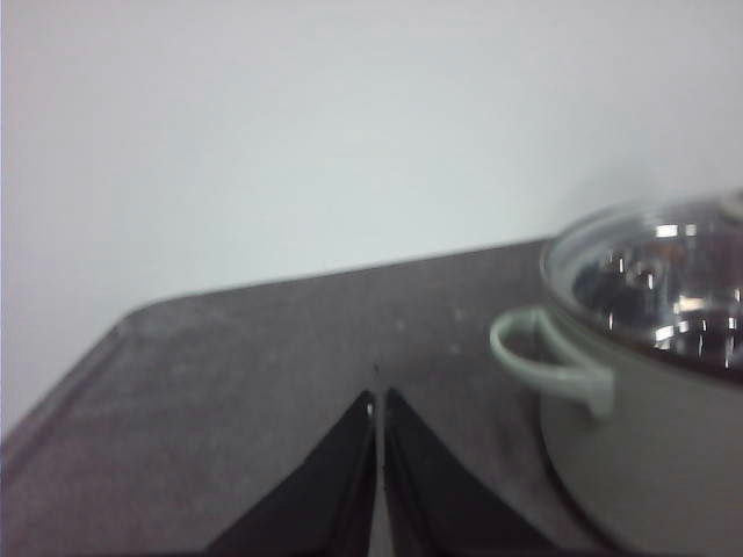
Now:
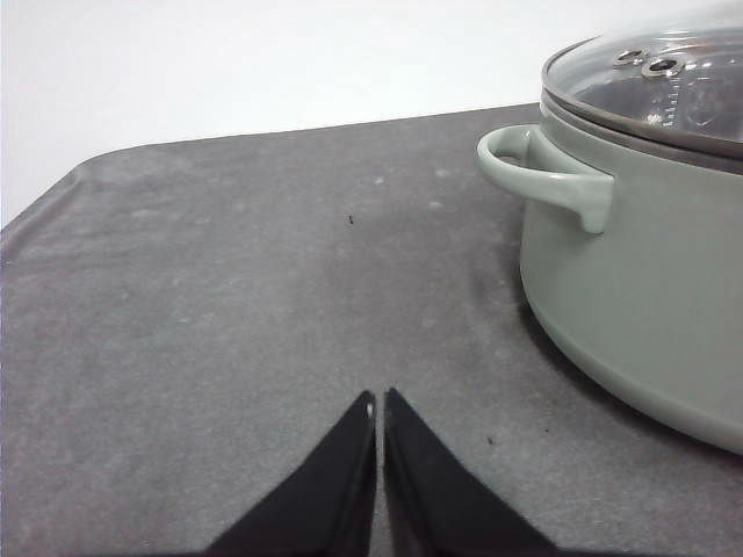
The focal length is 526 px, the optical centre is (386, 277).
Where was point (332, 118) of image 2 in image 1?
[354, 261]
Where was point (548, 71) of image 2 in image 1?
[546, 259]
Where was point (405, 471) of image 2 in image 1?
on the gripper
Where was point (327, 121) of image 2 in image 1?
[350, 264]
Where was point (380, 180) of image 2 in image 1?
[401, 324]
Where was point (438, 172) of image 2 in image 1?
[456, 313]
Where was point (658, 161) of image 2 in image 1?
[649, 365]
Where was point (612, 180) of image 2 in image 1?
[612, 375]
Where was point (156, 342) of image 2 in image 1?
[196, 512]
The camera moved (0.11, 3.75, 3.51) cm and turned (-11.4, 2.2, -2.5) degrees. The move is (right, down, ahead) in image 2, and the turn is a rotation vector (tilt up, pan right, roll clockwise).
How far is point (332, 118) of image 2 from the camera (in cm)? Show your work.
Same point in image 1: (354, 261)
Lens distortion: small
Corrected for the turn = (354, 261) rotated by (11.4, -2.2, 2.5) degrees = (336, 152)
Disparity in y = 152 - 118 = 34 px
Pixels from centre = 152 - 277 = -125 px
Depth = (focal length × move down - pixels from centre × move ahead) / disparity = (526 × 3.75 - (-125) × 3.51) / 34 = (1972.5 - (-438.75)) / 34 = 2411.25 / 34 = 70.9 cm
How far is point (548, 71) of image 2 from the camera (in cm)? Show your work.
Same point in image 1: (546, 259)
Lens distortion: small
Corrected for the turn = (546, 259) rotated by (11.4, -2.2, 2.5) degrees = (531, 160)
Disparity in y = 160 - 71 = 89 px
Pixels from centre = 160 - 277 = -117 px
Depth = (focal length × move down - pixels from centre × move ahead) / disparity = (526 × 3.75 - (-117) × 3.51) / 89 = (1972.5 - (-410.67)) / 89 = 2383.17 / 89 = 26.8 cm
